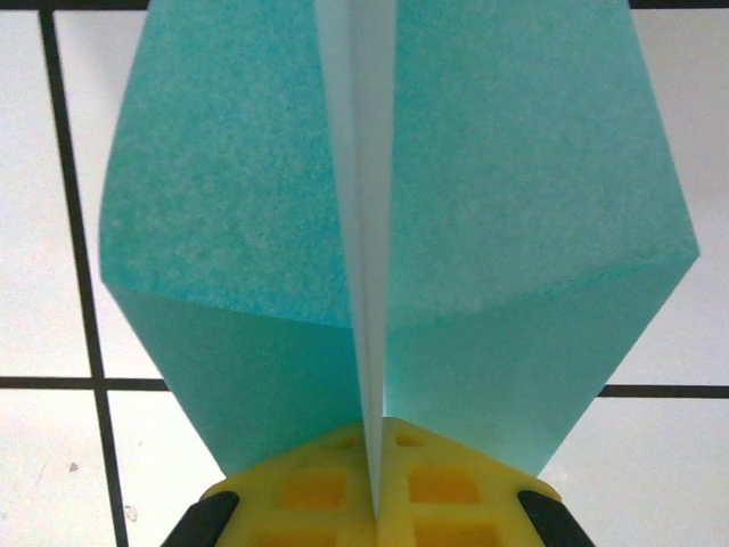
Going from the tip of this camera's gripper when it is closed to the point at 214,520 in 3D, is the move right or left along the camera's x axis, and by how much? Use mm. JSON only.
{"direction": "left", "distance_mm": 21}

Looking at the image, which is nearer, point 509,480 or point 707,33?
point 509,480

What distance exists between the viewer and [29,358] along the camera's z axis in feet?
0.424

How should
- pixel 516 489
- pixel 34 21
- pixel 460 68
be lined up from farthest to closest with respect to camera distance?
pixel 34 21 > pixel 460 68 > pixel 516 489

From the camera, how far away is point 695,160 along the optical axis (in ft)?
0.371

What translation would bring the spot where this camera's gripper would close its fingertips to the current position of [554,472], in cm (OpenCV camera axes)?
(5.5, 2.4, 4.2)

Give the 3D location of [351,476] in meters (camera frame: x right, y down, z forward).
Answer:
(-0.002, 0.031, 0.069)

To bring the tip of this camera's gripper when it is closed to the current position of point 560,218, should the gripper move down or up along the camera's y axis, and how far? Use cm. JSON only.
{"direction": "up", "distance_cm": 4.6}

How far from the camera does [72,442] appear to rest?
0.136 metres

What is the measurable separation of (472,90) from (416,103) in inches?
0.45

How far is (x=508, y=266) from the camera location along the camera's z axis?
8.8cm

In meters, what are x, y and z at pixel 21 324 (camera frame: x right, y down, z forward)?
(-0.098, 0.013, 0.127)

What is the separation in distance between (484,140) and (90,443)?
0.140 meters

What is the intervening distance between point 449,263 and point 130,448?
0.114 m

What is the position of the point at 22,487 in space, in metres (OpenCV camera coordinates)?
(-0.107, 0.065, 0.140)

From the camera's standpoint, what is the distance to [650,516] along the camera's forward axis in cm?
13.8

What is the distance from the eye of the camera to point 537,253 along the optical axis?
0.287 feet

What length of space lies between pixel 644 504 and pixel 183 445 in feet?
0.464

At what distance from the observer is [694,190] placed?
0.376 feet

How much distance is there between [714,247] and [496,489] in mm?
100

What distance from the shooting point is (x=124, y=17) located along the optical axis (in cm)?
10.8

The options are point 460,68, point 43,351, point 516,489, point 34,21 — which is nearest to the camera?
point 516,489

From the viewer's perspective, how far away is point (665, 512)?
137 millimetres

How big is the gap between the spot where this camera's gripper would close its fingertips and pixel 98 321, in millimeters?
87

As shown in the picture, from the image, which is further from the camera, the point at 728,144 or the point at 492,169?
the point at 728,144

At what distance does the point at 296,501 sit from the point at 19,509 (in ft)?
0.413

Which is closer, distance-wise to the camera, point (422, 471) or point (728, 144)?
point (422, 471)
